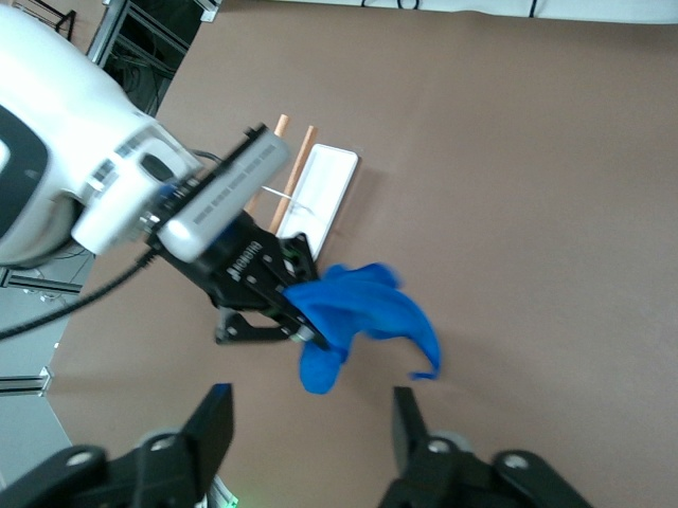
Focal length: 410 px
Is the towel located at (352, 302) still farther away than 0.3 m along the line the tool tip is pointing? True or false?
False
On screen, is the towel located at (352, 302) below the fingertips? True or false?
False.
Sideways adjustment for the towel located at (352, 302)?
For the fingers to line up with the towel located at (352, 302), the hand should shift 2.0 cm to the right.
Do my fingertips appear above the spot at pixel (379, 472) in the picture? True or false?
True.
